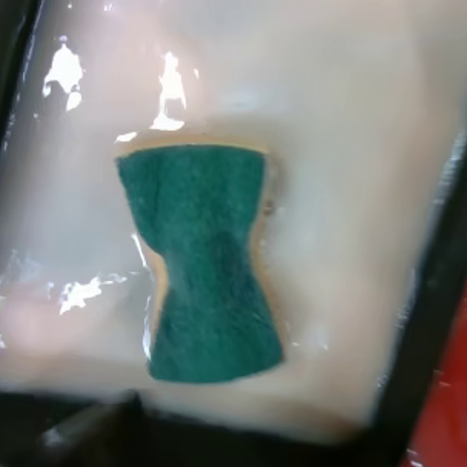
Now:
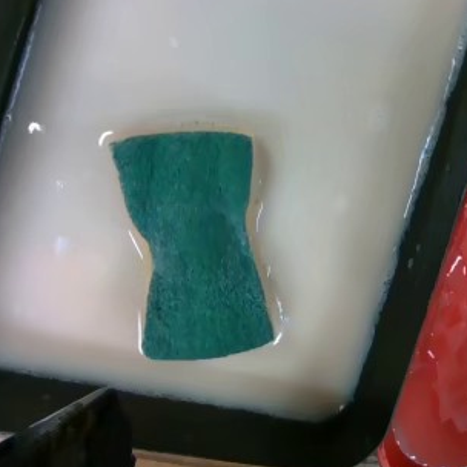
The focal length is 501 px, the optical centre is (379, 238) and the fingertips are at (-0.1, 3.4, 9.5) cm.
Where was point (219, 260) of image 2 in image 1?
[226, 281]
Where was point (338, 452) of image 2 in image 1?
out of view
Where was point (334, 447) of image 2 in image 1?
out of view
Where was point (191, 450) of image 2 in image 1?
out of view
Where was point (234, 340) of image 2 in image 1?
[241, 363]
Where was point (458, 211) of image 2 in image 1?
out of view
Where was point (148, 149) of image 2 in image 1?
[154, 165]
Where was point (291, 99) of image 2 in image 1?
[307, 107]
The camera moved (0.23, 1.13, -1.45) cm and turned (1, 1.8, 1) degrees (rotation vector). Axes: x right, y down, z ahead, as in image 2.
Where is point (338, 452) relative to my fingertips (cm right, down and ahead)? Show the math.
In image 1: out of view, so can't triangulate
Depth ≈ 23.1 cm
Right of the camera = (x − centre x) × depth / focal length = (338 − 379) × 23.1 / 501 = -1.9 cm
Down from the camera = (y − centre y) × depth / focal length = (452 − 238) × 23.1 / 501 = 9.9 cm
From the fingertips = (right, down, depth) − fingertips = (-1.9, 9.9, 23.1) − (-0.1, 3.4, 9.5) = (-1.8, 6.5, 13.6) cm
Would closing now pinch that exact spot? no
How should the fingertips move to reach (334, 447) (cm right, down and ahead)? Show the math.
In image 1: out of view, so can't triangulate
Depth ≈ 23.3 cm
Right of the camera = (x − centre x) × depth / focal length = (334 − 379) × 23.3 / 501 = -2.1 cm
Down from the camera = (y − centre y) × depth / focal length = (447 − 238) × 23.3 / 501 = 9.7 cm
From the fingertips = (right, down, depth) − fingertips = (-2.1, 9.7, 23.3) − (-0.1, 3.4, 9.5) = (-2.0, 6.3, 13.8) cm
Would closing now pinch that exact spot? no
